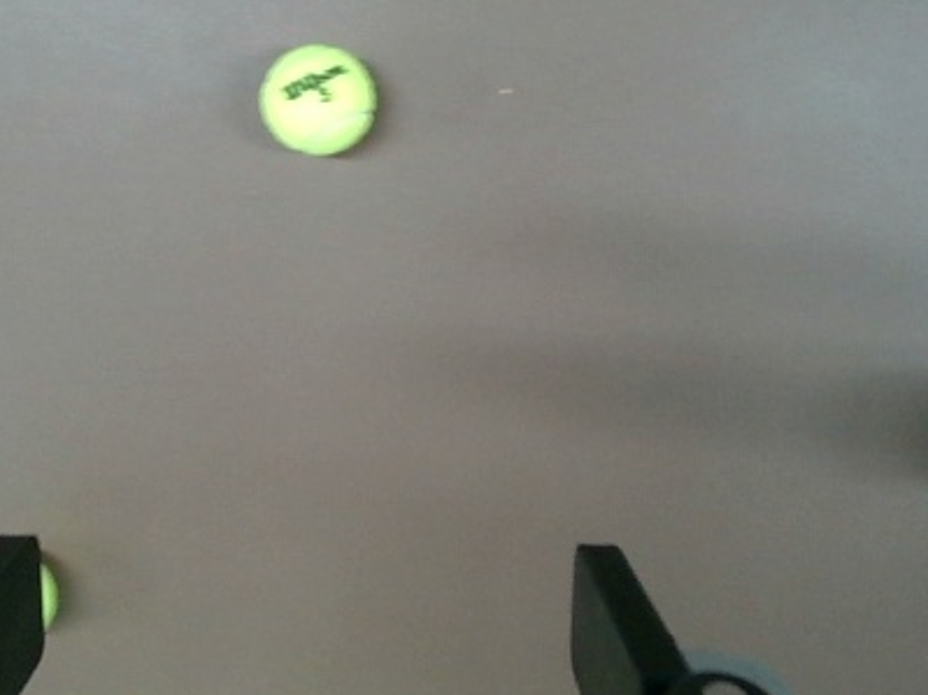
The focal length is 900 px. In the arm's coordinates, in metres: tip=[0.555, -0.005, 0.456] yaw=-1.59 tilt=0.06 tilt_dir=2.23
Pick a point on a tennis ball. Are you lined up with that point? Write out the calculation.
Tennis ball: pixel (319, 94)
Where the gripper would land: (381, 261)
Gap right in the image ~ -0.034 m
Gap up in the image ~ 0.111 m
Image right, in the arm's axes = (cos(yaw), sin(yaw)) = (cos(-1.59), sin(-1.59)) = (-0.019, -1.000)
Image up, in the arm's axes = (-sin(yaw), cos(yaw)) = (1.000, -0.019)
Move = gap right * image right + gap up * image up = -0.034 * (-0.019, -1.000) + 0.111 * (1.000, -0.019) = (0.112, 0.032) m
Target = tip + move = (0.555, -0.005) + (0.112, 0.032) = (0.667, 0.027) m
Length of the move = sqrt(0.112**2 + 0.032**2) = 0.116 m
Lined up (within 0.02 m)? 0.116 >= 0.02, so no
